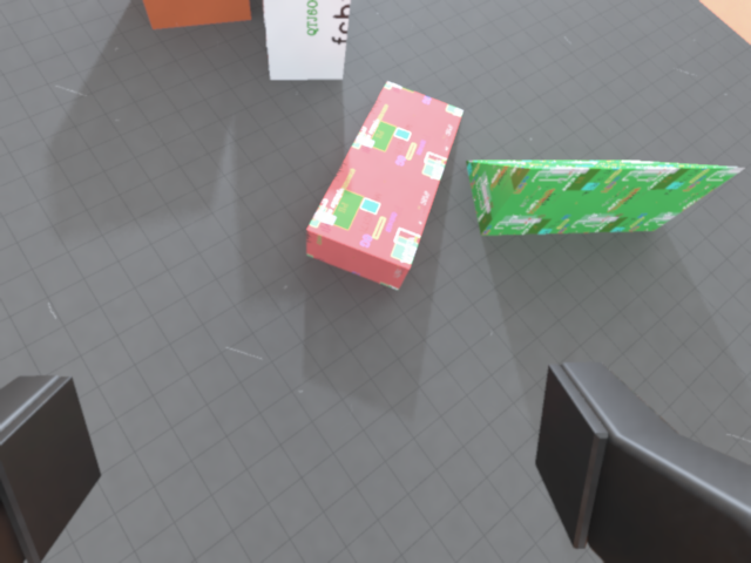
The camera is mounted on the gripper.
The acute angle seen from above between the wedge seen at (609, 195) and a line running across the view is 6°.
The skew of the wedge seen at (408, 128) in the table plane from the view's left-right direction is 70°.
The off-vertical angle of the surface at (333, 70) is 0°.
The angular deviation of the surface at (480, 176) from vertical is 0°.
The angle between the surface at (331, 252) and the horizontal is 90°.
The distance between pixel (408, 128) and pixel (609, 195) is 13 centimeters.
